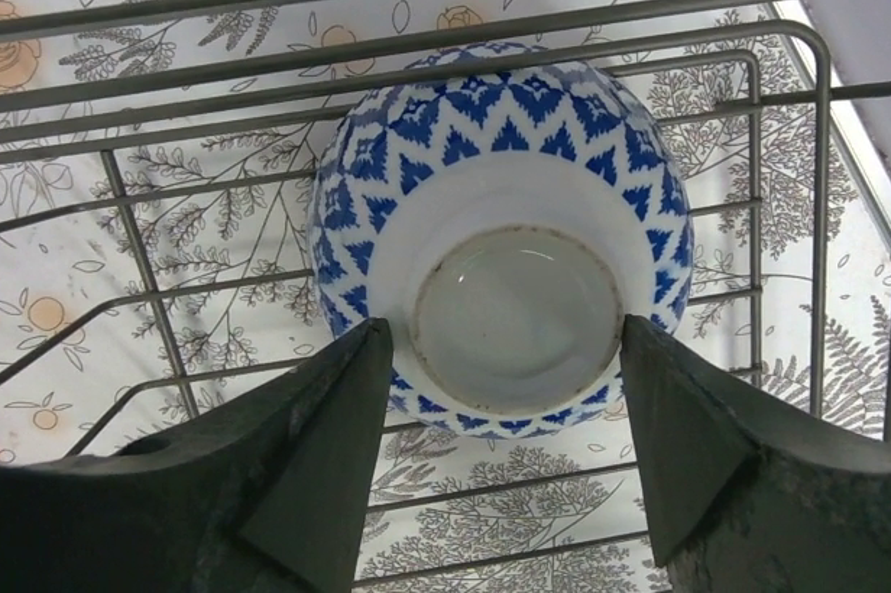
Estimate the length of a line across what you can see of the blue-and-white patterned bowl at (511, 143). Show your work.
Physical size ≈ 9.7 cm
Edges: (317, 282), (691, 229)
Size in the image = √((691 - 317)² + (282 - 229)²) = 378 px
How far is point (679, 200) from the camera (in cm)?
15.6
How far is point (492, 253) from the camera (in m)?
0.134
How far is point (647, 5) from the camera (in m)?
0.164
